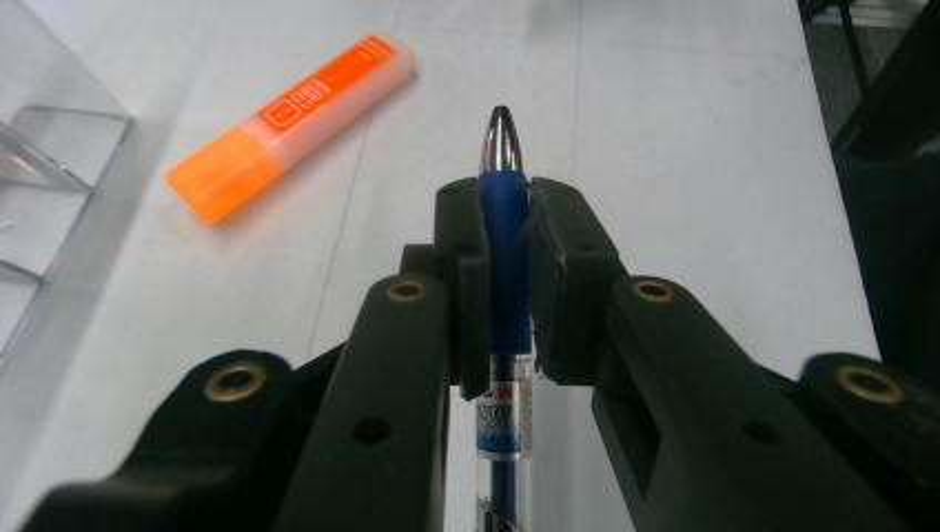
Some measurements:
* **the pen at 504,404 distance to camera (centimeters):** 10
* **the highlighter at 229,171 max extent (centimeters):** 11
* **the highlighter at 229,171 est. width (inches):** 1
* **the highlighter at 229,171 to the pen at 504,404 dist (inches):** 6
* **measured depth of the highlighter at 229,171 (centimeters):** 19
